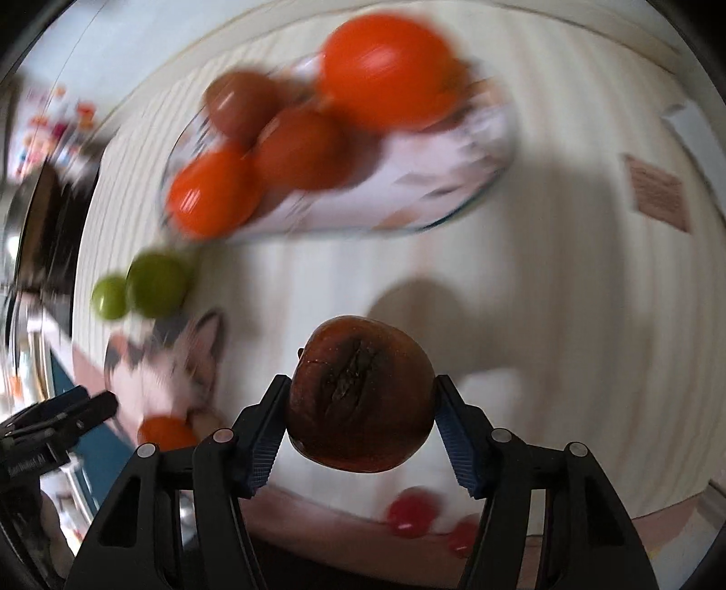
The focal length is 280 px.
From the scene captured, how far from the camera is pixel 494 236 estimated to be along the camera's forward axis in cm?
13.9

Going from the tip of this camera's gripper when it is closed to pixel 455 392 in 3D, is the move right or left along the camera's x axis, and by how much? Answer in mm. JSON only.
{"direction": "right", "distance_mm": 33}

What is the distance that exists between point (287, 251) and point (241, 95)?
0.365 ft

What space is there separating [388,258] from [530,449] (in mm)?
121

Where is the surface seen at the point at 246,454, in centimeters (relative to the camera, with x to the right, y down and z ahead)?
(-3.2, 4.0, 6.5)

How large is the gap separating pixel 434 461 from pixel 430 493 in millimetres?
24

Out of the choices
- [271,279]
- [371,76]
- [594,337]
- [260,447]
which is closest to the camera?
[260,447]

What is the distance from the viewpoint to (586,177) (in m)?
0.120

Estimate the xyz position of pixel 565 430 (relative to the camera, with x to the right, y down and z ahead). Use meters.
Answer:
(0.119, 0.071, 0.120)

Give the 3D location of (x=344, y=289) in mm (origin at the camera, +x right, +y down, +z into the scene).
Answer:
(-10, -11, 163)

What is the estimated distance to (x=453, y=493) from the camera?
0.137m

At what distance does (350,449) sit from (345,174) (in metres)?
0.134

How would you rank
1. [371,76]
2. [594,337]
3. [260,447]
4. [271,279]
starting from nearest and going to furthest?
[260,447] < [371,76] < [594,337] < [271,279]

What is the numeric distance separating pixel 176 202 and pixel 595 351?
0.865 ft

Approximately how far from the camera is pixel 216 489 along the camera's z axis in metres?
0.050

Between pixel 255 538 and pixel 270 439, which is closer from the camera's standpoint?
pixel 270 439

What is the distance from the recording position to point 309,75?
0.164m

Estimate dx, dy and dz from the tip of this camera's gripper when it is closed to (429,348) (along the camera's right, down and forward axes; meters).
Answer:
(0.036, -0.015, 0.018)

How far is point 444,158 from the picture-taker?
139 millimetres

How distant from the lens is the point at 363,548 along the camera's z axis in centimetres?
14.9

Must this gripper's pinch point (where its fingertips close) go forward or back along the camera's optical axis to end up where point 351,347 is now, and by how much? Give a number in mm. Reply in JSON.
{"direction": "back", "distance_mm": 35}

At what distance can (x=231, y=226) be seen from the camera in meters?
0.152

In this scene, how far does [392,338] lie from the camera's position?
3.96 inches

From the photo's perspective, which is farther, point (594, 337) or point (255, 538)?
point (255, 538)

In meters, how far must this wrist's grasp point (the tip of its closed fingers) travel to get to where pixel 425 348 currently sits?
0.041

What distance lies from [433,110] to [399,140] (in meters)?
0.040

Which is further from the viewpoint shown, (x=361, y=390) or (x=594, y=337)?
(x=594, y=337)
